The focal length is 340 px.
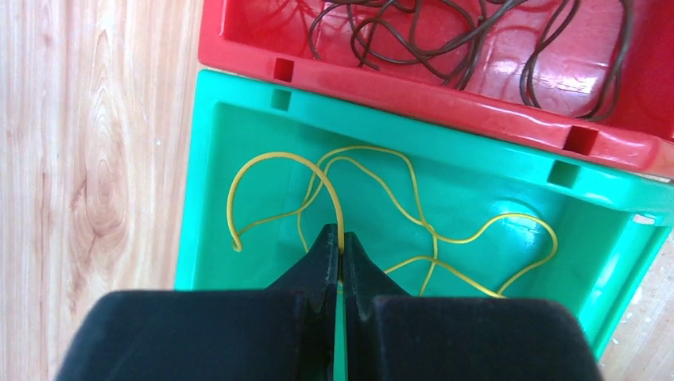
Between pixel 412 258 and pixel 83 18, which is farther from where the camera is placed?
pixel 83 18

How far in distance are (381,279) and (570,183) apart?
59mm

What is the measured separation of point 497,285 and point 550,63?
11.1 centimetres

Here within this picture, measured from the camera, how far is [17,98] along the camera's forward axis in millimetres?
262

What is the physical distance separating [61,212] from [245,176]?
219 millimetres

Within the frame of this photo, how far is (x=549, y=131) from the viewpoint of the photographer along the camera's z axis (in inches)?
3.62

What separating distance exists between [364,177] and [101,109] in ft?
0.64

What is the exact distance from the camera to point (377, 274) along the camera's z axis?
0.10m

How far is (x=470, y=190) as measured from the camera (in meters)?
0.17

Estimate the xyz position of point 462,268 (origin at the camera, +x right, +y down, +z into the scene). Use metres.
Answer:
(0.065, 0.040, 0.184)

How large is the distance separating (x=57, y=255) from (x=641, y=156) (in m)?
0.38

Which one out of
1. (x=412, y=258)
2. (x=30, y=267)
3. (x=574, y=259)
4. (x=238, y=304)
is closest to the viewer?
(x=238, y=304)

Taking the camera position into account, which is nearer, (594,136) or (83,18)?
(594,136)

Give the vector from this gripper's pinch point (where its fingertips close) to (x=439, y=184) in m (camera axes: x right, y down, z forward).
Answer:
(0.051, -0.024, 0.030)

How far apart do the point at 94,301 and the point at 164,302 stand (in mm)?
325

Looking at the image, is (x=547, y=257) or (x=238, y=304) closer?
(x=238, y=304)

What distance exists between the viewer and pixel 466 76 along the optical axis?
16.1 cm

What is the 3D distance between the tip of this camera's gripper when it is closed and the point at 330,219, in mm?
54

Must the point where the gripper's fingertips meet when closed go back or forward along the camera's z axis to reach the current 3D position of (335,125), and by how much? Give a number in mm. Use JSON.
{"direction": "back", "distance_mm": 38}

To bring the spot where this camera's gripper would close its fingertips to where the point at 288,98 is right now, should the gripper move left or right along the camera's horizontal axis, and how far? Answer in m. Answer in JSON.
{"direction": "left", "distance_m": 0.017}

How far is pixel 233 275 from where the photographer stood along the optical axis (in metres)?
0.17

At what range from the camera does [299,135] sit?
0.19m

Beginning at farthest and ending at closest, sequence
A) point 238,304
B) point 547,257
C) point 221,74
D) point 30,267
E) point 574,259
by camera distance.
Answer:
point 30,267 → point 547,257 → point 574,259 → point 221,74 → point 238,304

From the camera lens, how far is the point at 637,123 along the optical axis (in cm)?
12.7

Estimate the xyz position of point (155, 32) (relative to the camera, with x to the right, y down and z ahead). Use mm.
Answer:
(-119, -102, 215)

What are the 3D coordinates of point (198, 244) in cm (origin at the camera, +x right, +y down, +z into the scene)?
(-5.8, 2.1, 13.8)

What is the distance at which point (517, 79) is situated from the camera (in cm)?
15.7
